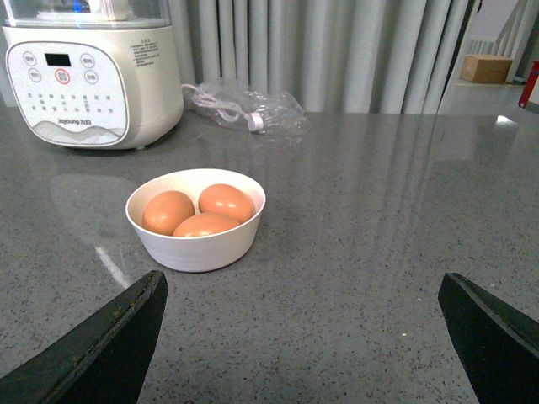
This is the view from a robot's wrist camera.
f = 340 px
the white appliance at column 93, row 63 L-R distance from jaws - Left: 23 cm.
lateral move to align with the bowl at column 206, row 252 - Left: 6 cm.
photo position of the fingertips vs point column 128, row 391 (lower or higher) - Higher.
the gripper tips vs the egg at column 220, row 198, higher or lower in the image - Lower.
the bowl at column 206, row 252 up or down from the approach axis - Down.
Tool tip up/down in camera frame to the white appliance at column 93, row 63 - Up.
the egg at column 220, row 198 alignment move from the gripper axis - Left: 5 cm / down: 8 cm.
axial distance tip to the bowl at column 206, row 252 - 13 cm.
